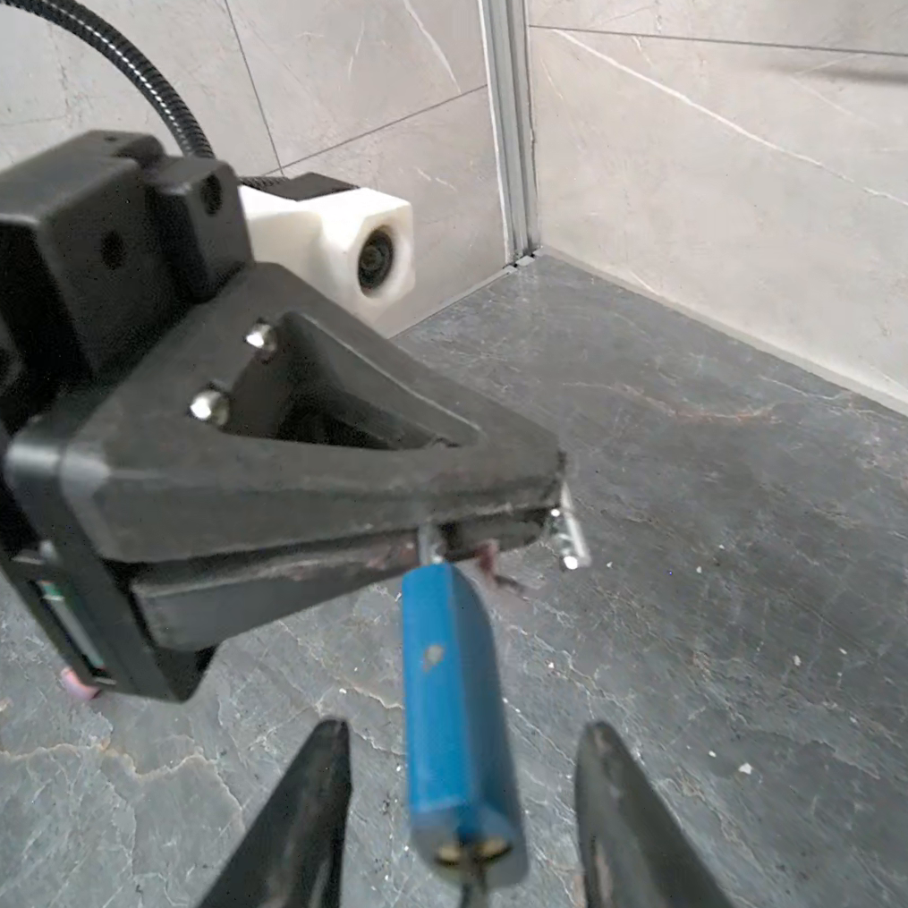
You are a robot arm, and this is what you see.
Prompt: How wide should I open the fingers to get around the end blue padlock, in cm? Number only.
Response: 1.4

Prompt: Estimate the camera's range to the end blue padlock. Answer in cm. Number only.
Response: 7.6

